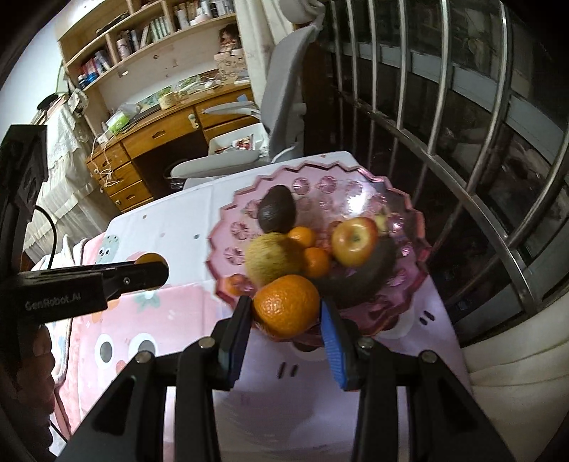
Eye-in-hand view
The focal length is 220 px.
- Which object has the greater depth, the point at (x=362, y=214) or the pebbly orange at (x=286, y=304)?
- the point at (x=362, y=214)
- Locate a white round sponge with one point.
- I don't see any white round sponge in this image.
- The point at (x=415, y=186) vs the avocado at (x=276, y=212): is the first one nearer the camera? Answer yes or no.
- no
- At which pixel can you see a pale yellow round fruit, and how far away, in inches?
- (x=270, y=261), 9.0 in
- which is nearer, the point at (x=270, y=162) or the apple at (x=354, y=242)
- the apple at (x=354, y=242)
